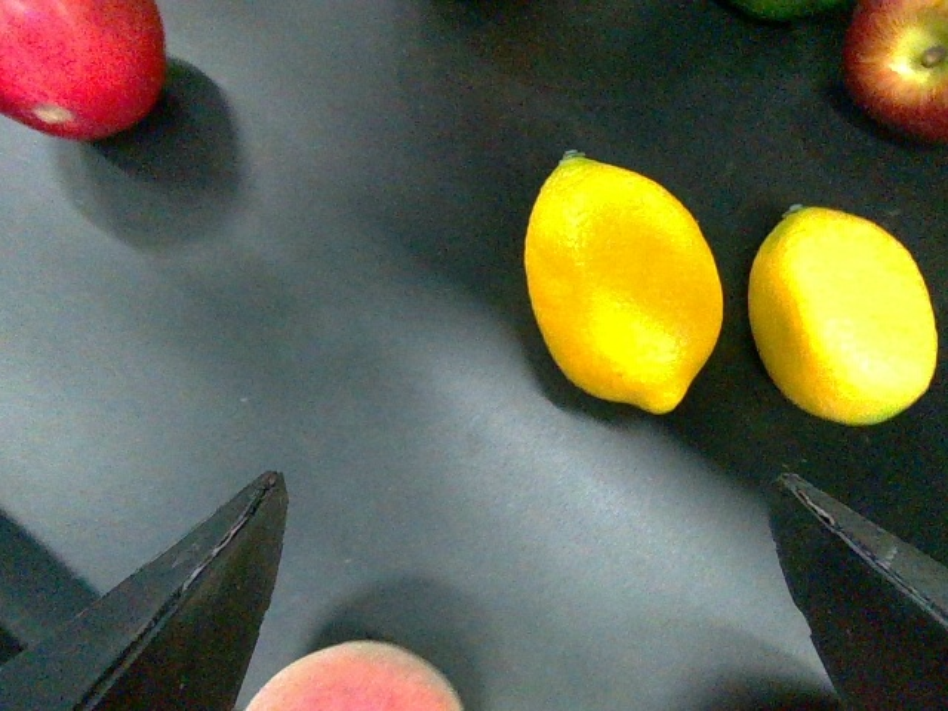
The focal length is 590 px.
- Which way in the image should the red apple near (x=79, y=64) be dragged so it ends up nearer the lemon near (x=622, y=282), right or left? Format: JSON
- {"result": "right"}
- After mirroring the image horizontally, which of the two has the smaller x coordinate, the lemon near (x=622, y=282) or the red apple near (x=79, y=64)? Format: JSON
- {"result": "the lemon"}
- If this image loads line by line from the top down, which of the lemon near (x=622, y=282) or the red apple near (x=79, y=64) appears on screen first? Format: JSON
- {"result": "the red apple"}
